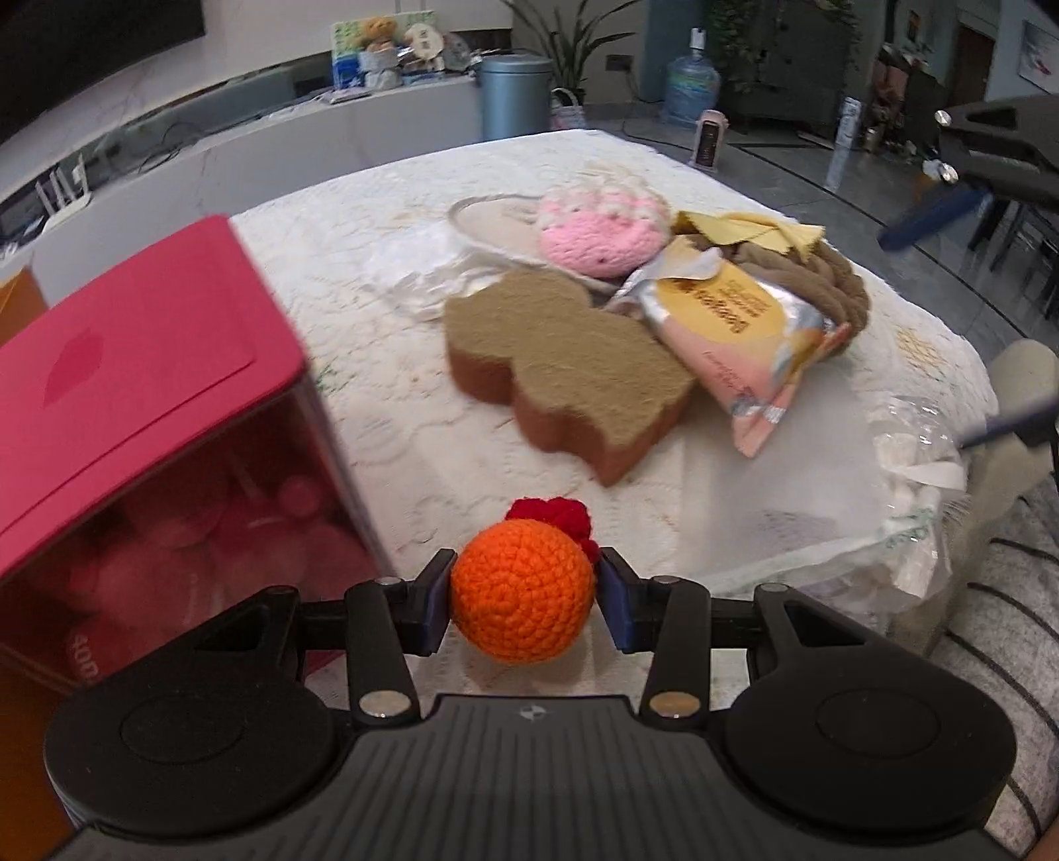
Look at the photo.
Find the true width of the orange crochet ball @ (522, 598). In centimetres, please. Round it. It measures about 4 cm.
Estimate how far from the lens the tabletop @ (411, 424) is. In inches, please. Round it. 9 in or so.
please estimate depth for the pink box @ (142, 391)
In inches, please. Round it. Depth: 3 in.
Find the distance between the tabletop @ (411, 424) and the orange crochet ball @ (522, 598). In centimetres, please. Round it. They're about 14 cm apart.
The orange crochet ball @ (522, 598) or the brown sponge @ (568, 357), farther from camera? The brown sponge is the more distant one.
